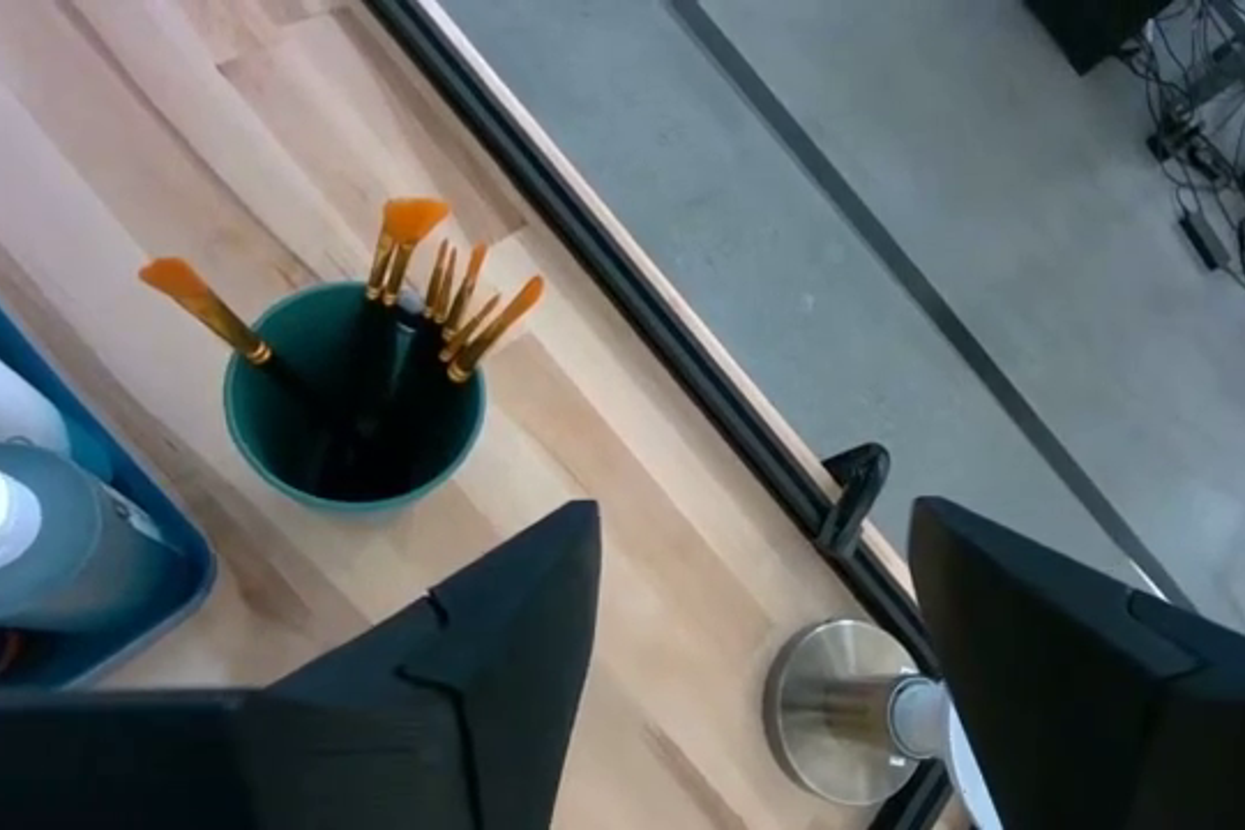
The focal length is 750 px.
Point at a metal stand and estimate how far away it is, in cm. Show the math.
Pixel: (849, 708)
Opposite edges: (783, 648), (909, 774)
Apparent span = sqrt((909 - 783)**2 + (774 - 648)**2) = 178 px
Real span ~ 9.9 cm
Depth = focal length * real span / apparent span = 750 * 9.9 / 178 = 41.7 cm
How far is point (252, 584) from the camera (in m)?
0.340
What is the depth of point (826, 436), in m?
1.523
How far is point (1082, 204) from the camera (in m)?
2.108
